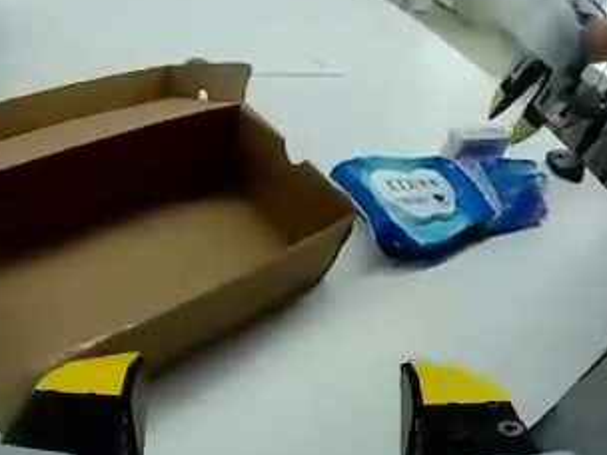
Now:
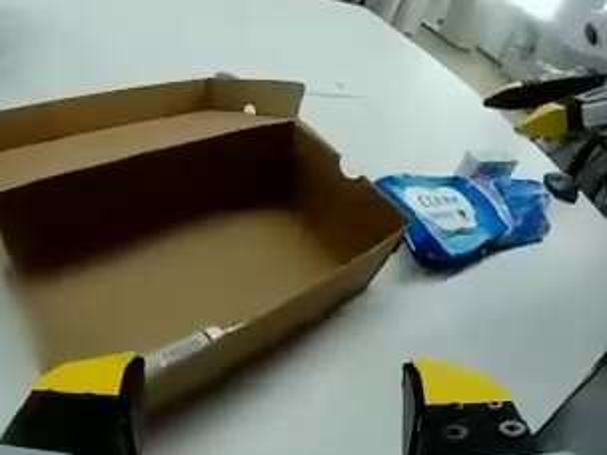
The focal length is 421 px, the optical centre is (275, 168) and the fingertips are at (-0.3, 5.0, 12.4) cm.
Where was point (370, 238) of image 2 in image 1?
[315, 226]
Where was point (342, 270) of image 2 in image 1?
[275, 260]
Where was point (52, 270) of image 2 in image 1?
[6, 262]
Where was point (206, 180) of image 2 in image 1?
[149, 169]
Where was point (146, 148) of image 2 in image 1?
[80, 141]
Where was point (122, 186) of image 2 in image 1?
[61, 179]
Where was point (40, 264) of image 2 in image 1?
out of view
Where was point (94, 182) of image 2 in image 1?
[30, 177]
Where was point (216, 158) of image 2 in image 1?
[158, 146]
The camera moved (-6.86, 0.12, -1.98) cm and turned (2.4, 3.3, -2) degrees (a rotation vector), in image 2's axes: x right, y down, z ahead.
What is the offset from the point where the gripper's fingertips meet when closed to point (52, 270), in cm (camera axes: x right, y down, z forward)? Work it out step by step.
Same point in image 1: (6, 262)
Lens distortion: too large to triangulate
Depth ≈ 29.5 cm
Right of the camera ≈ -17.7 cm
Down from the camera ≈ 8.1 cm
Offset = (right, down, depth) - fingertips = (-17.7, 8.1, 29.5) - (-0.3, 5.0, 12.4) = (-17.4, 3.1, 17.1) cm
Between the fingers? no
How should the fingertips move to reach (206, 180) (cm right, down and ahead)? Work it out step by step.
Same point in image 1: (149, 169)
Lens distortion: small
With the camera's turn undone = (149, 169) rotated by (-2.4, -3.3, 2) degrees = (122, 182)
Disparity in x = 122 - 206 = -84 px
Pixels from centre = 122 - 275 = -153 px
Depth = (focal length × move right - pixels from centre × move ahead) / disparity = (421 × (-6.86) - (-153) × (-1.98)) / (-84) = (-2888.06 - 302.94) / (-84) = -3191 / (-84) = 38.0 cm
Right of the camera = (x - centre x) × depth / focal length = (206 - 275) × 38.0 / 421 = -6.2 cm
Down from the camera = (y - centre y) × depth / focal length = (180 - 168) × 38.0 / 421 = 1.1 cm
Offset = (right, down, depth) - fingertips = (-6.2, 1.1, 38.0) - (-0.3, 5.0, 12.4) = (-5.9, -3.9, 25.6) cm
Between the fingers? no
